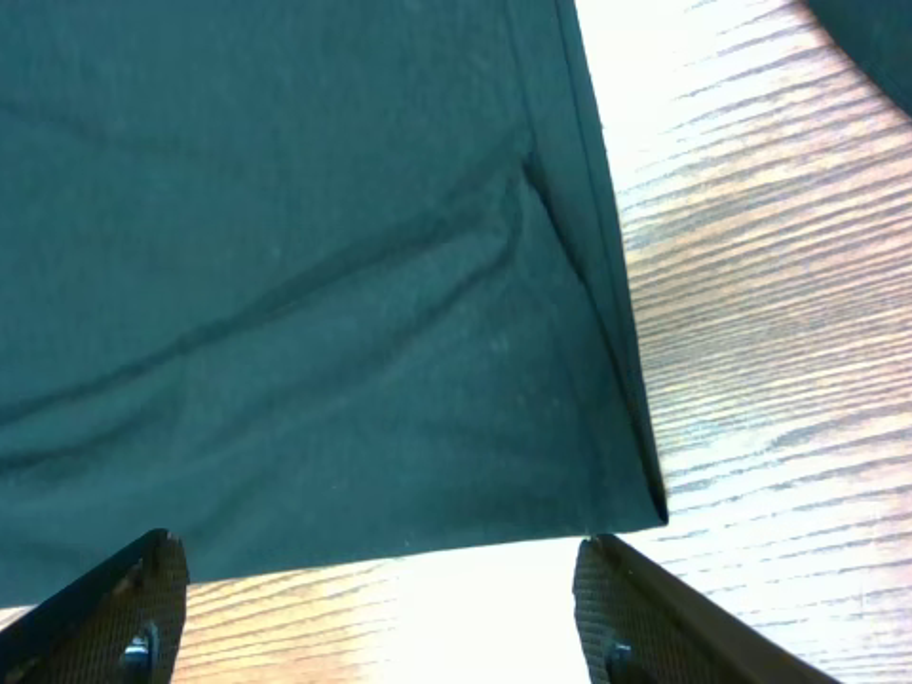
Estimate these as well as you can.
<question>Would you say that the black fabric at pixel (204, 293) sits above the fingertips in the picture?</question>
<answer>yes</answer>
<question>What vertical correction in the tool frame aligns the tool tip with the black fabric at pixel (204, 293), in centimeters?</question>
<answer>down: 3.4</answer>
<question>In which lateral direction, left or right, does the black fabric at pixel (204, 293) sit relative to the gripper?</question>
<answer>left</answer>
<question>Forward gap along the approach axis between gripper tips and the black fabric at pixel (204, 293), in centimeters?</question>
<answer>21.1</answer>
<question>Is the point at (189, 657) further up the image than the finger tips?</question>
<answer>no</answer>
